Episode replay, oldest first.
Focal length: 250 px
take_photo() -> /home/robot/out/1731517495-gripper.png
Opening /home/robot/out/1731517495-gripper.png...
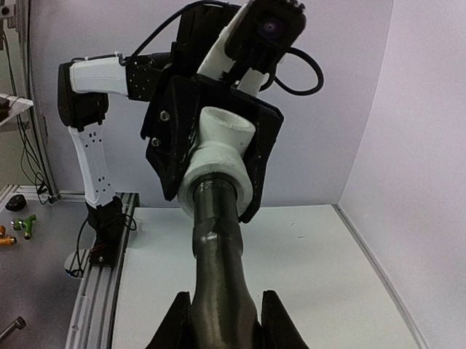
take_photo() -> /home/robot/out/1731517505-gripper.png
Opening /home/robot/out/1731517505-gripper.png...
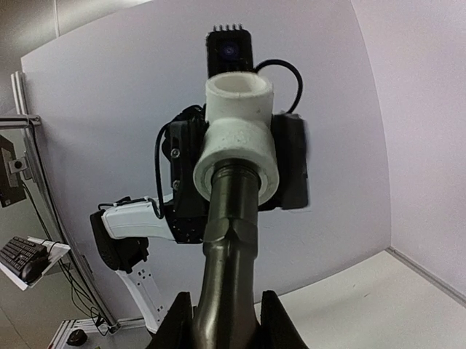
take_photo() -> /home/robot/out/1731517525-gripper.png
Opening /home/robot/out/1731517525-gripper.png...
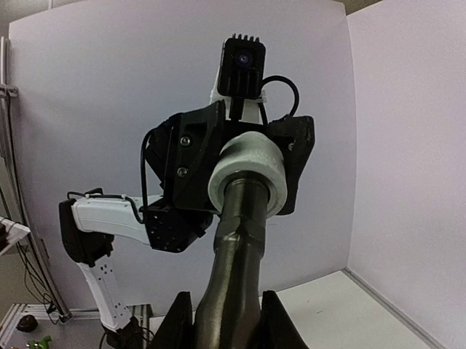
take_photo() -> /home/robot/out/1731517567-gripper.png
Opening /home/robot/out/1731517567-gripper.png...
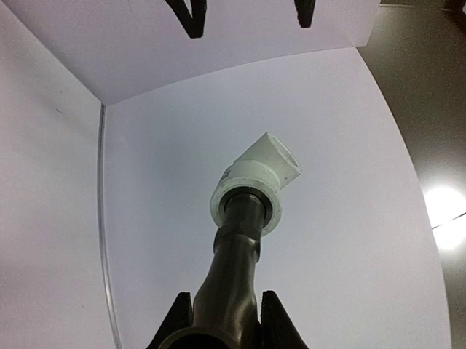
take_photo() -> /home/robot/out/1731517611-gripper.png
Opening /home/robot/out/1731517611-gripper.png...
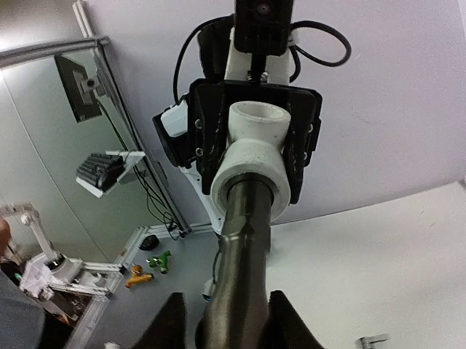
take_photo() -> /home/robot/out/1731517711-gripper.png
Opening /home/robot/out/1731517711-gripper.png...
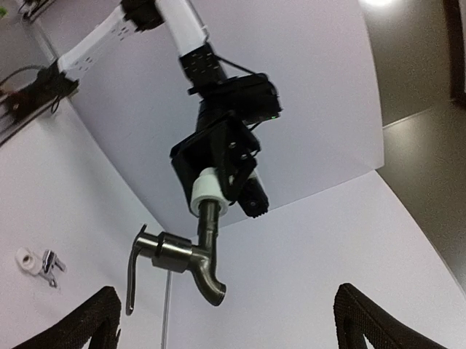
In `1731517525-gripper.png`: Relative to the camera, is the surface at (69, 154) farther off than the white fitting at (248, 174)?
Yes.
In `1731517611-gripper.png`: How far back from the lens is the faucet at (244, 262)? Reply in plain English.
The range from the camera to the faucet at (244, 262) is 7.8 cm.
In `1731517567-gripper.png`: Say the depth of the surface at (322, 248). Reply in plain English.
Measured from the camera, the surface at (322, 248) is 57.3 cm away.
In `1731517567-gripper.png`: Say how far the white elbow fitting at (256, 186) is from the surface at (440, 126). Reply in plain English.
Taking depth into account, the white elbow fitting at (256, 186) and the surface at (440, 126) are 87.8 cm apart.
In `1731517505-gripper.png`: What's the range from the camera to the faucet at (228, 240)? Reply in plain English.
The faucet at (228, 240) lies at roughly 8.7 cm from the camera.
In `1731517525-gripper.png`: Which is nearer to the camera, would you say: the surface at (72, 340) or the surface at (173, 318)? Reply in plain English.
In the comparison between the surface at (72, 340) and the surface at (173, 318), the closer to the camera is the surface at (173, 318).
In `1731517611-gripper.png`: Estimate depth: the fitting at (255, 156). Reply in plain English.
The range from the camera to the fitting at (255, 156) is 11.5 cm.
